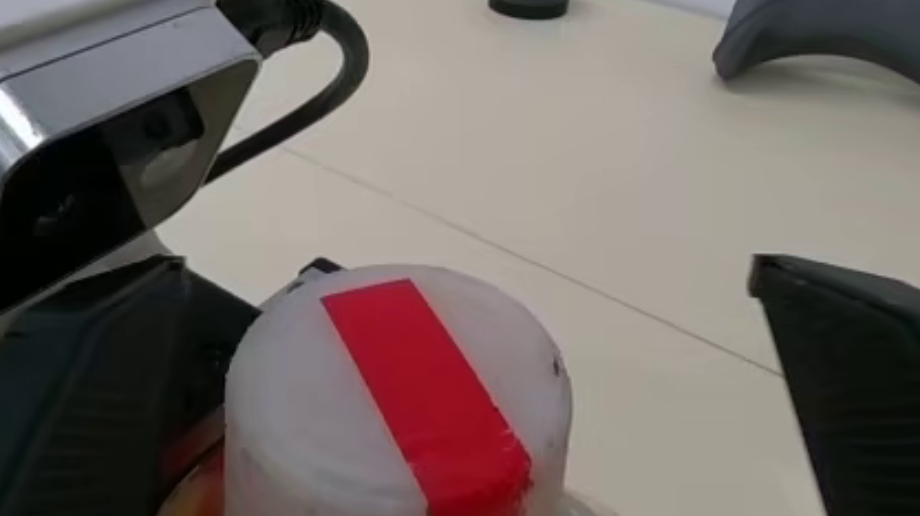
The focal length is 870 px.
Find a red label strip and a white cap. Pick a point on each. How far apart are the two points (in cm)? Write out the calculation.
Red label strip: at (464, 453), depth: about 9.4 cm
White cap: at (400, 404), depth: about 9.9 cm
Difference across the image: about 0.8 cm
Depth difference = 9.9 - 9.4 = 0.5 cm
Straight-line distance = sqrt(difference across the image^2 + depth difference^2) = sqrt(0.8^2 + 0.5^2) = 0.9 cm
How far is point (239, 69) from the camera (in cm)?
12.2
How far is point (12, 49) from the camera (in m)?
0.105
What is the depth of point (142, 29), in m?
0.115
